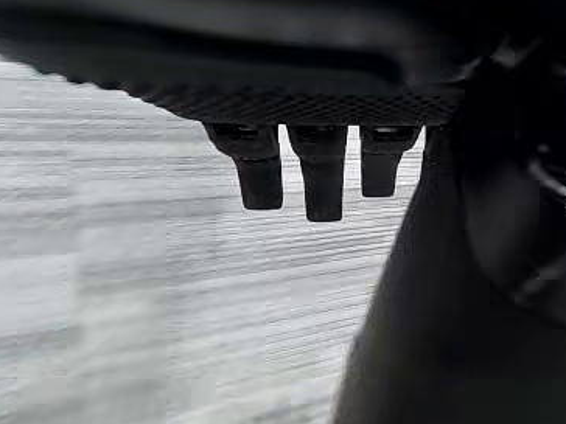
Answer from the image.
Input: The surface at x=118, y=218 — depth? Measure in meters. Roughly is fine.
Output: roughly 0.61 meters
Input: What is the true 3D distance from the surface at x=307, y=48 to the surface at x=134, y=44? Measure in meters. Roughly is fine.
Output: roughly 0.02 meters
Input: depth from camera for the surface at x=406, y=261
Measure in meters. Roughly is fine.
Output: roughly 0.07 meters
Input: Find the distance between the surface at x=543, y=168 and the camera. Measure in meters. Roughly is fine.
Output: roughly 0.05 meters
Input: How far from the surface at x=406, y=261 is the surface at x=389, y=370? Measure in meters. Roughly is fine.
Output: roughly 0.02 meters
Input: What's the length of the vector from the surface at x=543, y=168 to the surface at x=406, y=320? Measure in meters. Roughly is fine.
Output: roughly 0.03 meters
